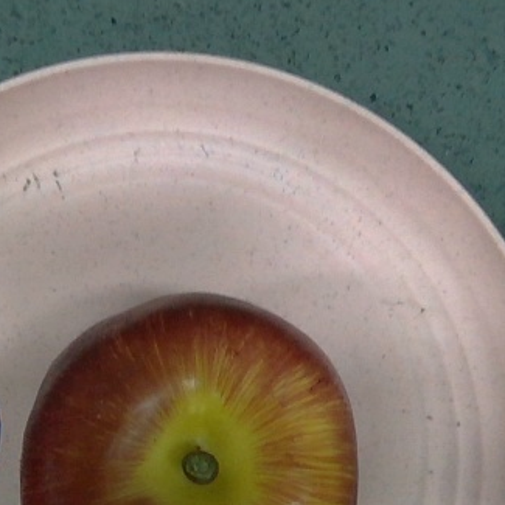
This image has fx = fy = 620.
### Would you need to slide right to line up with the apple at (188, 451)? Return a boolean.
False

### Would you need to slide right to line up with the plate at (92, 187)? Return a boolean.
False

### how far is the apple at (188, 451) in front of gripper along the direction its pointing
Estimated 0.7 cm.

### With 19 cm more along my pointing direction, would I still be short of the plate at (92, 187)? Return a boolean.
False

